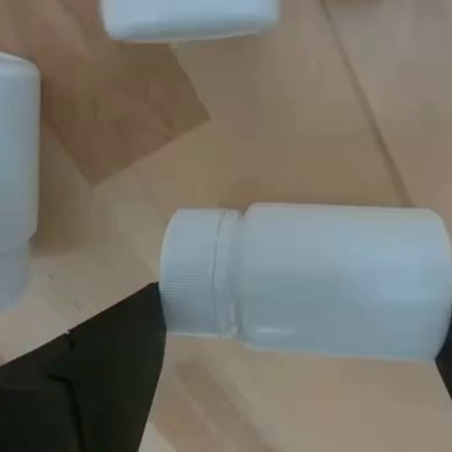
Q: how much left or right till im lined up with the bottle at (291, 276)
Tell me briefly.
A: About 3 millimetres left.
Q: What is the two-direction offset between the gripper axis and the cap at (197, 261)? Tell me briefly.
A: Just 25 millimetres left and 14 millimetres up.
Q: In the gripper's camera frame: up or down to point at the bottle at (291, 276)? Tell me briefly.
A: Up, toward the bottle at (291, 276).
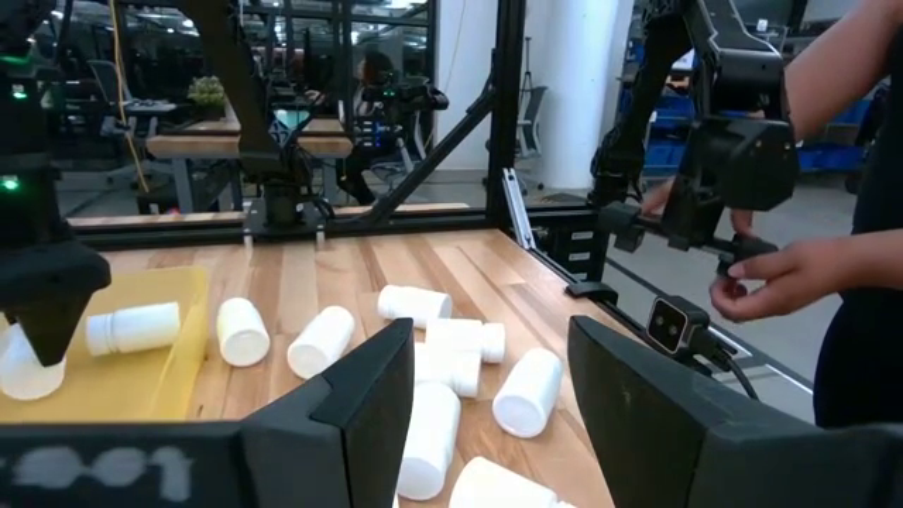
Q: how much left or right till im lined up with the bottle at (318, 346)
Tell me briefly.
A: About 125 millimetres left.
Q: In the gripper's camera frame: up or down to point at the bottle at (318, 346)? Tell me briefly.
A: Down, toward the bottle at (318, 346).
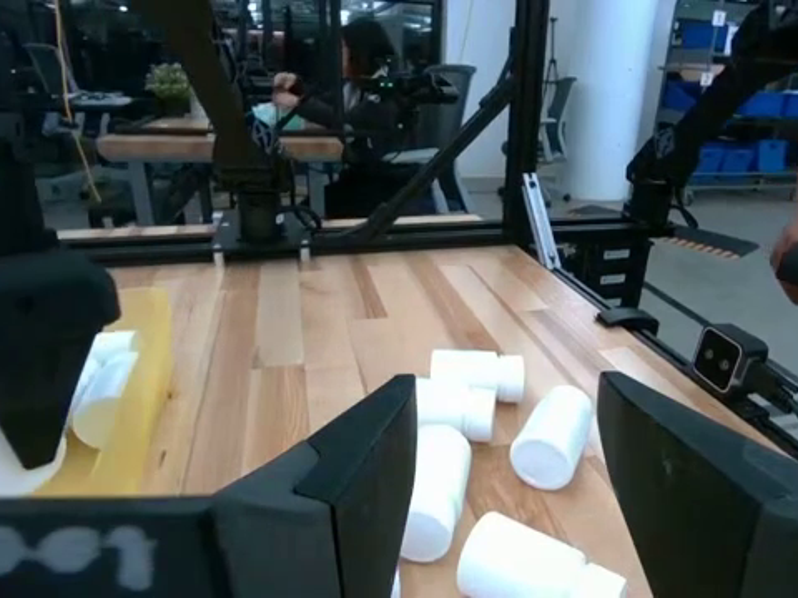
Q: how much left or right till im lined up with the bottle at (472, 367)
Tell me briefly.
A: About 5 millimetres left.
